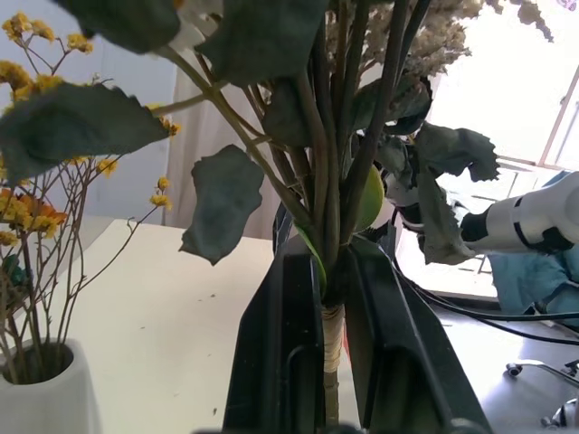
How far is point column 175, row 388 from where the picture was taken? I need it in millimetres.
360

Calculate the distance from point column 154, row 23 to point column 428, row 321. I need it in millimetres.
78

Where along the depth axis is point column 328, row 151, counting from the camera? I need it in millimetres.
76

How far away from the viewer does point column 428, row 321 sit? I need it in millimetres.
66

